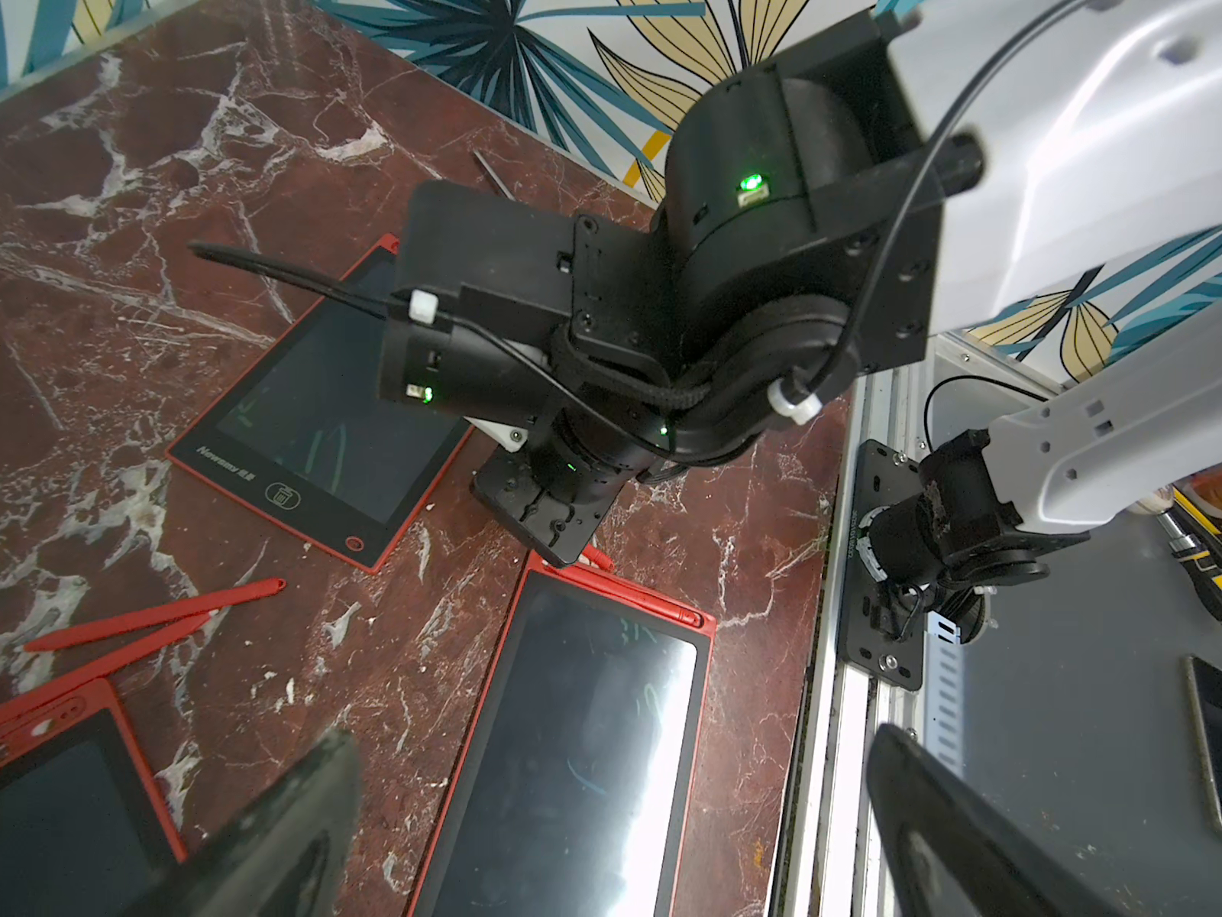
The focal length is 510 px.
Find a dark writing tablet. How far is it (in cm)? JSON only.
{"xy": [560, 826], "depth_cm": 29.8}
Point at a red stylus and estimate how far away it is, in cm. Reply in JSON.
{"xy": [92, 632], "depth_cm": 27.0}
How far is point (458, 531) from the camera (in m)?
0.350
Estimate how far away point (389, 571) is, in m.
0.328
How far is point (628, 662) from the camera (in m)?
0.346
